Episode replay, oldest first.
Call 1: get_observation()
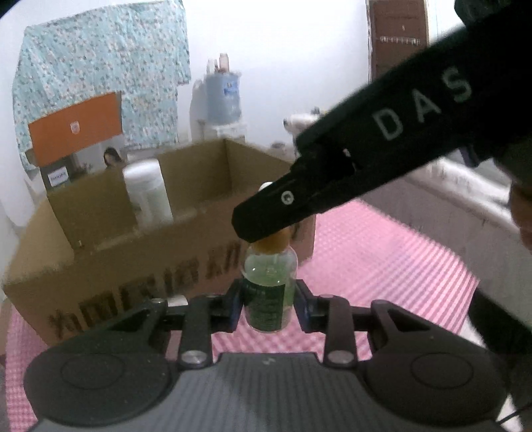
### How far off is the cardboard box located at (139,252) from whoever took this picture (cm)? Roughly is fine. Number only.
17

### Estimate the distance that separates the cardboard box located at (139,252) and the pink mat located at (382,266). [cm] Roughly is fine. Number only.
26

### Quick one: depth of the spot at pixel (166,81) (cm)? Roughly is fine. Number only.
155

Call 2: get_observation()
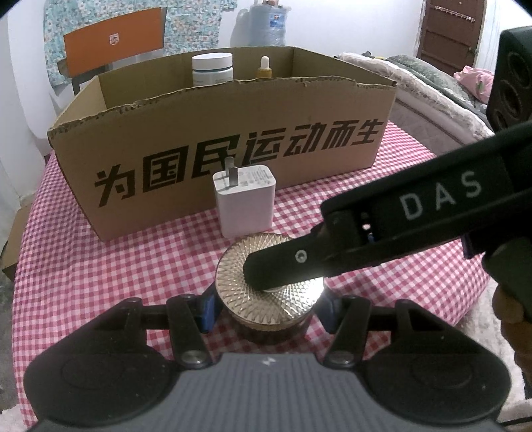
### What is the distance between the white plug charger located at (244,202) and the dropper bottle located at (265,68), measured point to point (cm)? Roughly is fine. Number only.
24

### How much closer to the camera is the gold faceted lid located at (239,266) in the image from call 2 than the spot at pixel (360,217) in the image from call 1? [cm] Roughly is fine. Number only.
24

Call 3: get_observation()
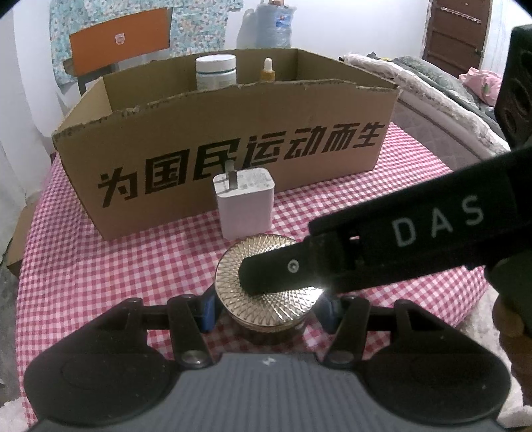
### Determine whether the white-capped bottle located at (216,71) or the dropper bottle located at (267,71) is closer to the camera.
white-capped bottle

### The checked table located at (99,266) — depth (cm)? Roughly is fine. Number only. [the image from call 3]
18

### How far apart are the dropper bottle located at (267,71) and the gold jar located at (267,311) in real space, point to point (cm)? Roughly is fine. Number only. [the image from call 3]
32

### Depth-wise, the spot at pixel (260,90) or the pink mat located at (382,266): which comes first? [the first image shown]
pink mat located at (382,266)

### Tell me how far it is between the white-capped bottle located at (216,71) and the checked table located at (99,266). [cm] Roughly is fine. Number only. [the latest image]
26

